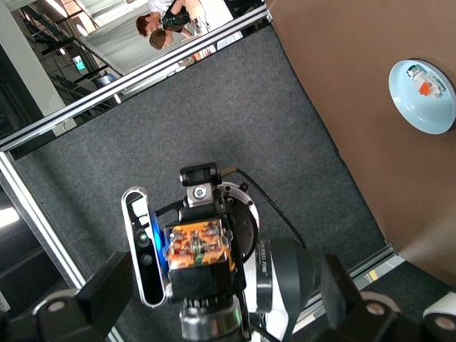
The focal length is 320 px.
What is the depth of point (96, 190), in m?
1.35
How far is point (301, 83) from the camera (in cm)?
138.8
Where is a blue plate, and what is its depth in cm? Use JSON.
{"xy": [430, 115], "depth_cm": 71.9}
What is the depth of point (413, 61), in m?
0.68
